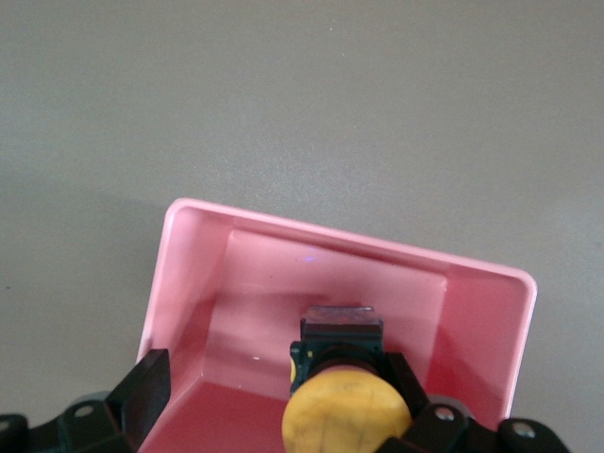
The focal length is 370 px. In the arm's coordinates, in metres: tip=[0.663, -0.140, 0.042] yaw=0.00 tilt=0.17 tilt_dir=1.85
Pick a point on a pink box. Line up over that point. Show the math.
Pink box: pixel (240, 274)
Going straight down, the gripper lands at: (288, 336)
Gap right in the image ~ -0.027 m
Gap up in the image ~ 0.036 m
Image right, in the arm's axes = (cos(yaw), sin(yaw)) = (cos(0.00), sin(0.00)) = (1.000, 0.000)
Image up, in the arm's axes = (-sin(yaw), cos(yaw)) = (0.000, 1.000)
Move = gap right * image right + gap up * image up = -0.027 * (1.000, 0.000) + 0.036 * (0.000, 1.000) = (-0.027, 0.036) m
Target = tip + move = (0.663, -0.140) + (-0.027, 0.036) = (0.636, -0.104) m
Distance to move = sqrt((-0.027)**2 + 0.036**2) = 0.045 m
Lined up to begin with (within 0.02 m)? 0.045 >= 0.02, so no
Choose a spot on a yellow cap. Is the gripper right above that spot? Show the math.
Yellow cap: pixel (344, 411)
Going straight down, the gripper lands at: (288, 336)
Gap right in the image ~ 0.026 m
Gap up in the image ~ 0.001 m
Image right, in the arm's axes = (cos(yaw), sin(yaw)) = (cos(0.00), sin(0.00)) = (1.000, 0.000)
Image up, in the arm's axes = (-sin(yaw), cos(yaw)) = (0.000, 1.000)
Move = gap right * image right + gap up * image up = 0.026 * (1.000, 0.000) + 0.001 * (0.000, 1.000) = (0.026, 0.001) m
Target = tip + move = (0.663, -0.140) + (0.026, 0.001) = (0.689, -0.139) m
Distance to move = sqrt(0.026**2 + 0.001**2) = 0.026 m
Lined up (within 0.02 m)? 0.026 >= 0.02, so no
